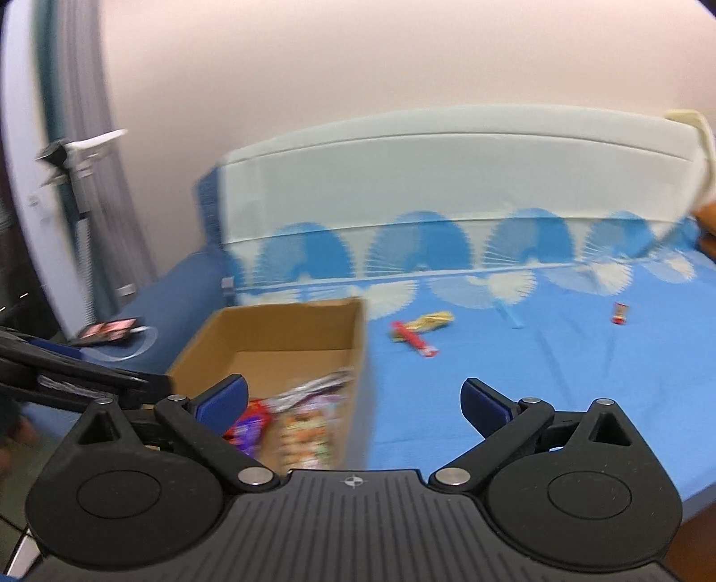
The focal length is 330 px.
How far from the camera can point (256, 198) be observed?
812 millimetres

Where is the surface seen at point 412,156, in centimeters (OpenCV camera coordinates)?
(13.7, -34.3, 74.1)

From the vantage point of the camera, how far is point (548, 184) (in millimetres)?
709

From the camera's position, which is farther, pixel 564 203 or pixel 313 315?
pixel 564 203

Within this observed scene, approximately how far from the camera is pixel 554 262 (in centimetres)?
76.5

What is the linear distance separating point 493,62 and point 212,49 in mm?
849

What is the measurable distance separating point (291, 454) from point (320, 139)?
0.698m

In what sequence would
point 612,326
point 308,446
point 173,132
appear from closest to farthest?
point 308,446 < point 612,326 < point 173,132

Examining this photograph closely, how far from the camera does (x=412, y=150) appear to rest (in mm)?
737

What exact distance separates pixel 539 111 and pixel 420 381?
28.49 inches

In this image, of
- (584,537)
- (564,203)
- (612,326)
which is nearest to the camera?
(584,537)

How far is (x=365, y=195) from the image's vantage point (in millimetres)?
784

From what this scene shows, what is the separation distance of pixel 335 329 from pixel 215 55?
0.929 meters

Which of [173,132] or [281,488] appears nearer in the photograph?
[281,488]

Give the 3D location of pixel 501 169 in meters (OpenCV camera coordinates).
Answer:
(0.356, -0.319, 0.719)

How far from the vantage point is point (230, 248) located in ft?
2.750

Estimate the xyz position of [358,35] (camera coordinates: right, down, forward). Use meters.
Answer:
(0.009, -0.739, 0.723)

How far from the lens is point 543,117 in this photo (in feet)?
2.176

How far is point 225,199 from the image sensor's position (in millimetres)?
812

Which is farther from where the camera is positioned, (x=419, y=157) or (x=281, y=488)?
(x=419, y=157)

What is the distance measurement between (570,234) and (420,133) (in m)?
0.468

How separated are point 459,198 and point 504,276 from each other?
220 millimetres

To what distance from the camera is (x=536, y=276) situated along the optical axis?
0.742m
